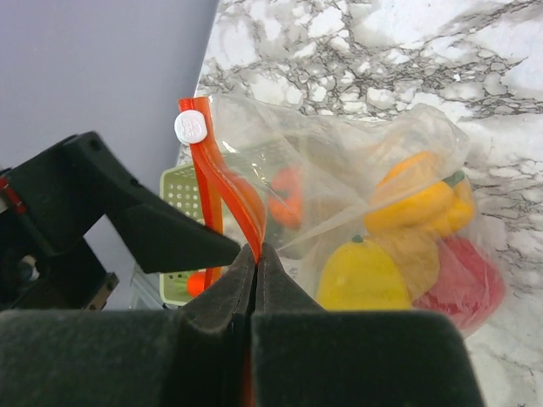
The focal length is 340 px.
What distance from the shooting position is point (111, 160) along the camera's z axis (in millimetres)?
207

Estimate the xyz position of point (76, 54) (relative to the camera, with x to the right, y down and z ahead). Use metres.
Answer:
(-0.318, -0.243, 0.556)

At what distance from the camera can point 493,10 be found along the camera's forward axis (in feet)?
1.082

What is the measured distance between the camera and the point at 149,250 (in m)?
0.220

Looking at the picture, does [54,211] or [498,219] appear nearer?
[54,211]

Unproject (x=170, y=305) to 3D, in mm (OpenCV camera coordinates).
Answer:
(-176, 178, 595)

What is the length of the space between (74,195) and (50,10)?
1.590 ft

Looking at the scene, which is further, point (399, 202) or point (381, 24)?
point (381, 24)

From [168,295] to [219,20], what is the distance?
1.610 feet

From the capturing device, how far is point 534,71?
11.97 inches

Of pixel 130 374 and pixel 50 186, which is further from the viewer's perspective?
pixel 50 186

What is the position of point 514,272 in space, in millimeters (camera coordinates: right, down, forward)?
(219, 62, 302)

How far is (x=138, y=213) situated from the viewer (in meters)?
0.207

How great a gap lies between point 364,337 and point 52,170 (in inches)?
8.02

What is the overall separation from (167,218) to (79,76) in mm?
498

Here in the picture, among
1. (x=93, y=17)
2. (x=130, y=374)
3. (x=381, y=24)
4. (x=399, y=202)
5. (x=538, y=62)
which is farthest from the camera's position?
(x=93, y=17)

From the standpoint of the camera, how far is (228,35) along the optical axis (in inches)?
23.78

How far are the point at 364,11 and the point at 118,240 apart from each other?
615 mm

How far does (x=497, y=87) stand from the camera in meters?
0.322

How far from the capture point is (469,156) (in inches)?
13.17

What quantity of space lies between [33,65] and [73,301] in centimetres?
49.4

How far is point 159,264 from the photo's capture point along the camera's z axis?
0.225 meters

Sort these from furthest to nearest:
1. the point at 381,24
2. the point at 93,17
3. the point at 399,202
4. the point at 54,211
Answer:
the point at 93,17
the point at 381,24
the point at 399,202
the point at 54,211
